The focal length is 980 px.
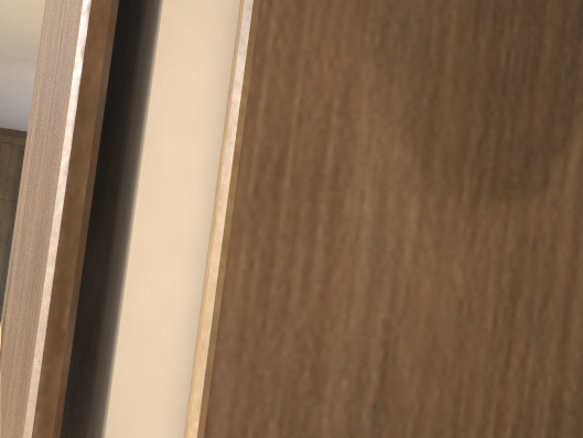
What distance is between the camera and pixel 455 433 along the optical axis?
1.33 feet

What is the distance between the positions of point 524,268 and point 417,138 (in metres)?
0.07

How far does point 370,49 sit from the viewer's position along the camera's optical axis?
402mm

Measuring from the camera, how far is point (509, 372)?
0.41 meters

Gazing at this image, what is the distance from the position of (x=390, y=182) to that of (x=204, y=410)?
0.12 metres

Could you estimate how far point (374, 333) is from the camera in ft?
1.30

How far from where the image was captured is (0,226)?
10.3 metres

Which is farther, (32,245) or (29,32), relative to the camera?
(29,32)

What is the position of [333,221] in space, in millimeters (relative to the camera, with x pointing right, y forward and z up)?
(17, 394, -1)

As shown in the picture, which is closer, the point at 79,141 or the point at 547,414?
the point at 79,141

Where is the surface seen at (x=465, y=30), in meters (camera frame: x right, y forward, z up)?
(0.07, 0.41, 0.08)

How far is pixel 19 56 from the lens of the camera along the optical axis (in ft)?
22.7

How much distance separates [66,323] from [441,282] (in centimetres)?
15

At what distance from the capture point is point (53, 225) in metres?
0.38

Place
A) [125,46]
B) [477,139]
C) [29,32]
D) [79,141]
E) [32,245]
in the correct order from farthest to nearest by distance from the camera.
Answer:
1. [29,32]
2. [32,245]
3. [125,46]
4. [477,139]
5. [79,141]

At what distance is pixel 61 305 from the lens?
37cm

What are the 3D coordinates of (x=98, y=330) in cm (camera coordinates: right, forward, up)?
(-9, 46, -5)

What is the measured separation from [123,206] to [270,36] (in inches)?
4.0

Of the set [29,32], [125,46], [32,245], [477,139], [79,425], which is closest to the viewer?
[477,139]

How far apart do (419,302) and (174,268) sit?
0.10 m

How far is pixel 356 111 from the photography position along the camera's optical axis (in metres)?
0.40

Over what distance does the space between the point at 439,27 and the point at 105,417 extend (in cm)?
21
